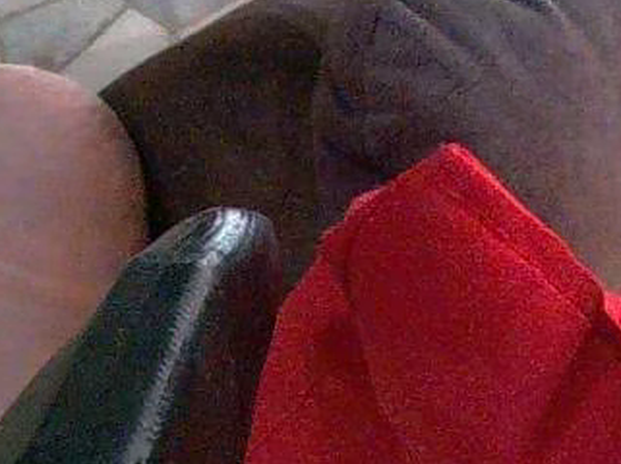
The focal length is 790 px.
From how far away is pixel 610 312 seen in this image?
96 millimetres

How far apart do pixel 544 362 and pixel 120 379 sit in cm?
5.2

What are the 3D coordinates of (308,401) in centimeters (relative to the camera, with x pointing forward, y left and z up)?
(10.8, 0.0, -2.3)

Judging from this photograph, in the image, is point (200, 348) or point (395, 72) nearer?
point (200, 348)

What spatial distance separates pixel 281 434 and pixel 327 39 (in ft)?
0.649

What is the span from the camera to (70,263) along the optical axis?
421 millimetres

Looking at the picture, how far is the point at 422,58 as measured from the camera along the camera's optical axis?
0.838 feet

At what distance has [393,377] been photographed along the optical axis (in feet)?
0.327

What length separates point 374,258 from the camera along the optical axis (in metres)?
0.107

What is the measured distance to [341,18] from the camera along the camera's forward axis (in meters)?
0.277

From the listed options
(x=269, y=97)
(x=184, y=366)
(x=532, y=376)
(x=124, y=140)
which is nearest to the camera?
(x=184, y=366)

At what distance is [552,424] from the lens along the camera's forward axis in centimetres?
8.9

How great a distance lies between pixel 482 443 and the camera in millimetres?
91

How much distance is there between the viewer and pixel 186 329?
7.0cm

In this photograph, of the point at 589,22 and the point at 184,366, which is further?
the point at 589,22

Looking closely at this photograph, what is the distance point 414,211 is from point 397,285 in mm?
11

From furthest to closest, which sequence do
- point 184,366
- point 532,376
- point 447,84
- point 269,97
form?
point 269,97 → point 447,84 → point 532,376 → point 184,366

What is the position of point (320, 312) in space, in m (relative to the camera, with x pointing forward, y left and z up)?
(0.111, -0.002, -0.011)

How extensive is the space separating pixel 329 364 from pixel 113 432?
0.051m

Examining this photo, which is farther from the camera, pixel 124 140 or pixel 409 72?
pixel 124 140

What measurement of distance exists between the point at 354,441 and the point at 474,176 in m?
0.039

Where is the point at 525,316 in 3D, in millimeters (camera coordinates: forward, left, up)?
(96, -27, -11)
